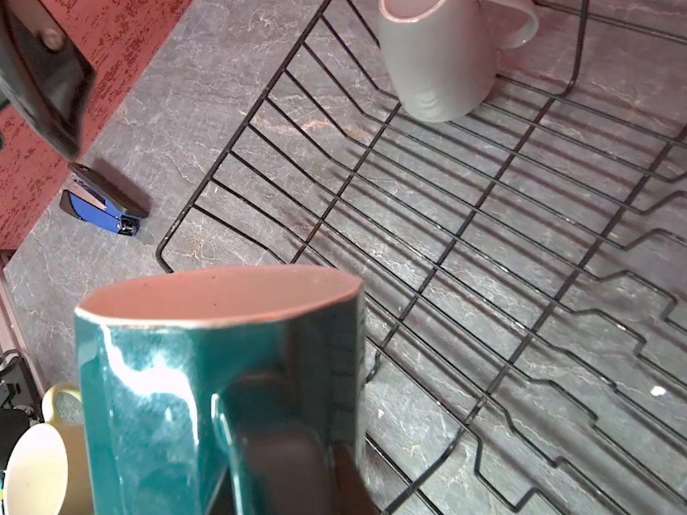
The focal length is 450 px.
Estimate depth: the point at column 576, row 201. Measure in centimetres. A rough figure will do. 36 cm.
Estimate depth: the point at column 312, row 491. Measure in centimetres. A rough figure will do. 7 cm.
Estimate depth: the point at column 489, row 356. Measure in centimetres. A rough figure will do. 36 cm.
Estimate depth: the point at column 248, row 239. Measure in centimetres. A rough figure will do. 47 cm.
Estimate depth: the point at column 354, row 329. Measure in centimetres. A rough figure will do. 12 cm.
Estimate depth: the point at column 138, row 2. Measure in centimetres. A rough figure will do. 61 cm.
